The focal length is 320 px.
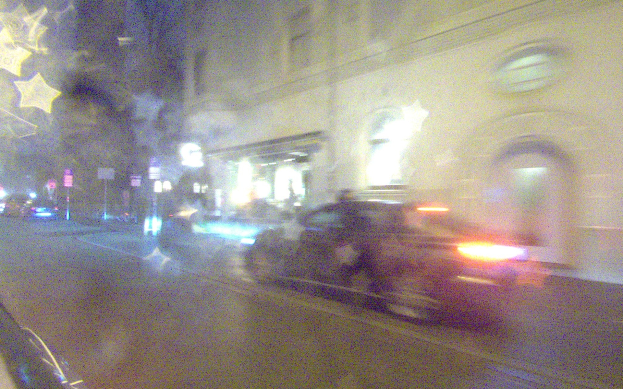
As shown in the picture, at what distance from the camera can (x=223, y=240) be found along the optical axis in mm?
11601

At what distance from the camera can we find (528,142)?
252 inches

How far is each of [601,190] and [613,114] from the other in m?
1.26

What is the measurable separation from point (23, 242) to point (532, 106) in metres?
15.5

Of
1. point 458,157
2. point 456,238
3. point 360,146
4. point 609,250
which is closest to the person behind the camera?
point 456,238

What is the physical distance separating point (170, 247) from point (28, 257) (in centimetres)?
336

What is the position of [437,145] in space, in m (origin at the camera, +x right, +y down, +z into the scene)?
(3.01, -1.08, 7.44)

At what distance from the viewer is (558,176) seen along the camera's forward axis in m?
6.21

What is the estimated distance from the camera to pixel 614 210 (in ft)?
18.0

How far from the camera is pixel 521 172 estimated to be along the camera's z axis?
665 cm

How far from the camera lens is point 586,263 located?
569 centimetres

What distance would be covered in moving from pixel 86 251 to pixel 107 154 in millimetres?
35443

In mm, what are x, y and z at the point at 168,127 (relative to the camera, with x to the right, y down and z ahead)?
(-17917, -8357, 42055)

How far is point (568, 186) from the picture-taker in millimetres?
6111

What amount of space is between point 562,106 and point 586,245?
2479mm

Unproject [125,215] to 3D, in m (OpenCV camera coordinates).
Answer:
(-11.78, 1.36, 21.01)

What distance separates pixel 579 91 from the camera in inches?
229

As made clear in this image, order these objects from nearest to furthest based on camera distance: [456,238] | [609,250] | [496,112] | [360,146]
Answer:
[456,238]
[609,250]
[496,112]
[360,146]

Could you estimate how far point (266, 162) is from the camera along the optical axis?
1772cm

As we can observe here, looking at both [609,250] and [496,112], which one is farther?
[496,112]

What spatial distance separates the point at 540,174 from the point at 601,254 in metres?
1.70

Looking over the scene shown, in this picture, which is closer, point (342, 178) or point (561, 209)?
point (561, 209)

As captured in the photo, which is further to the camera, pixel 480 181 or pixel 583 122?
pixel 480 181
